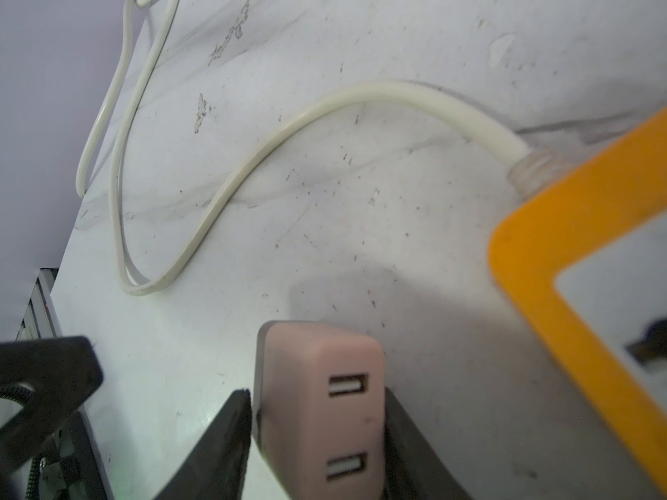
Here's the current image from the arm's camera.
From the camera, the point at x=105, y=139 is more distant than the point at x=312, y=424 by twenty centimetres.
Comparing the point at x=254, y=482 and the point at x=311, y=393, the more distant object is the point at x=254, y=482.
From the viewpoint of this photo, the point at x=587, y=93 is nine centimetres away.
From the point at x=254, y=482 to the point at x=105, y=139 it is thirty-three centimetres.
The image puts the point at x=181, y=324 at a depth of seventeen centimetres.
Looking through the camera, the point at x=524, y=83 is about ten centimetres away.
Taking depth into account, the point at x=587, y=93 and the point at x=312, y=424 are twelve centimetres apart.
